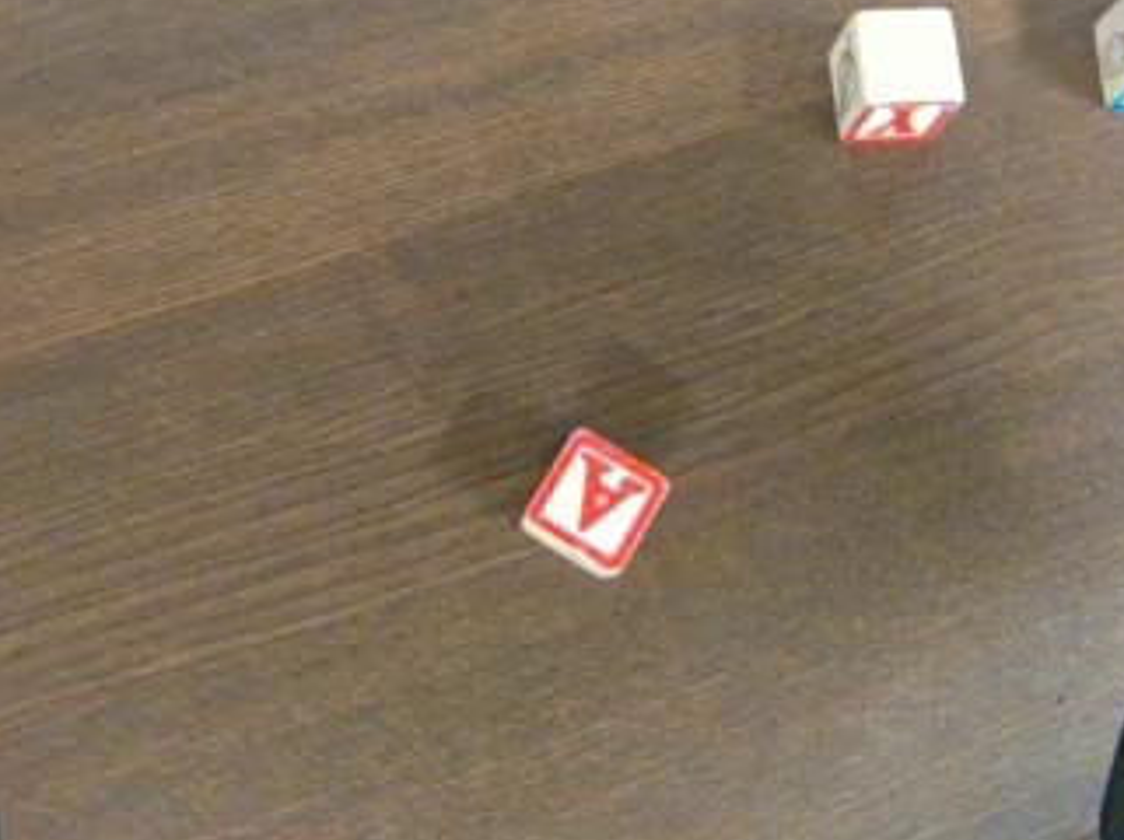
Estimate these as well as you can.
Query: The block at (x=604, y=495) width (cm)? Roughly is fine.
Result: 3 centimeters.
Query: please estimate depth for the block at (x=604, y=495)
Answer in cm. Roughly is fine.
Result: 31 centimeters.
